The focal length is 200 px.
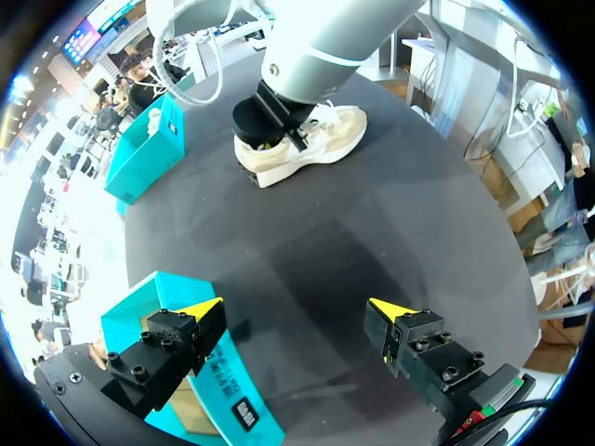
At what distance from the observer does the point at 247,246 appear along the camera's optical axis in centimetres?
37.0

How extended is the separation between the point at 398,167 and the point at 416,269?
208 mm

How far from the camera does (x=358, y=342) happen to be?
0.890ft

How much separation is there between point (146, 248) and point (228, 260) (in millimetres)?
300

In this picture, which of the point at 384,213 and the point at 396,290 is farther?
the point at 384,213

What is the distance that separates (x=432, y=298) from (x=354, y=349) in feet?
0.524

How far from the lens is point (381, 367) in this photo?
245 millimetres

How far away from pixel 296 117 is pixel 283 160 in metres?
0.121

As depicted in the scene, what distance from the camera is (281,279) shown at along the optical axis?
0.336m

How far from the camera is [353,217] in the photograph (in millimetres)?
343

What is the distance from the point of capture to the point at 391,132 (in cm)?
38.8

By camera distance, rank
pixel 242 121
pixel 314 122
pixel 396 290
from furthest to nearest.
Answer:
pixel 314 122
pixel 396 290
pixel 242 121

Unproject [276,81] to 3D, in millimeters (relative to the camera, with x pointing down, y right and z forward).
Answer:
(-153, -20, 164)

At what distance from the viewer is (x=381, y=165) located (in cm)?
36.5

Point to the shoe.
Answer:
(325,139)

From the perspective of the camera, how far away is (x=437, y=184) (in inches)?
12.76

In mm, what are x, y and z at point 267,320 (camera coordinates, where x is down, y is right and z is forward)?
(162, -50, 316)

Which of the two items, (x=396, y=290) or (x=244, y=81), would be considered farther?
(x=244, y=81)
